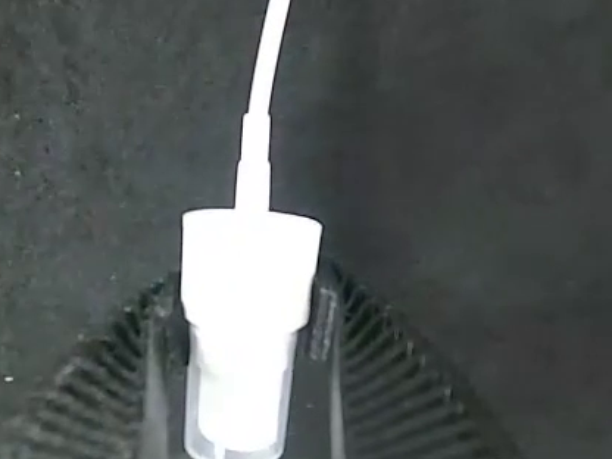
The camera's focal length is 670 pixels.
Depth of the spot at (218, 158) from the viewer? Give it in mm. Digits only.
138
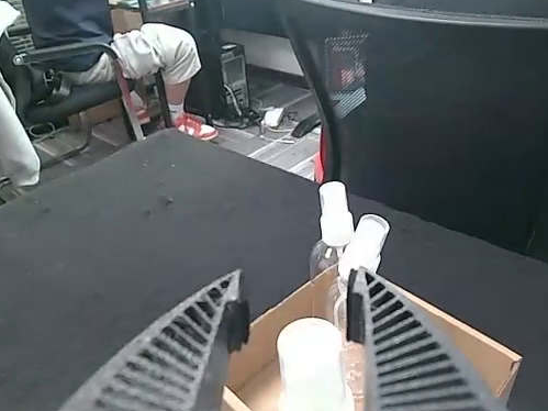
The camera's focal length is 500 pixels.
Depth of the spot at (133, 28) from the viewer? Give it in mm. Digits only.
2088
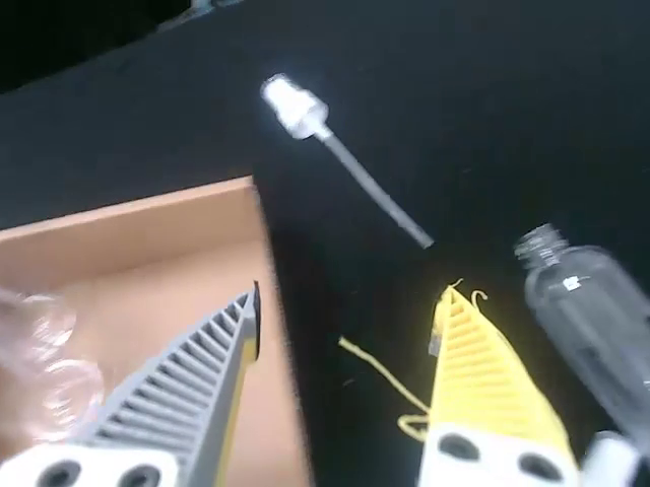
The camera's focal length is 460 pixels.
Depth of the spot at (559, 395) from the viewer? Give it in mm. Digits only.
228
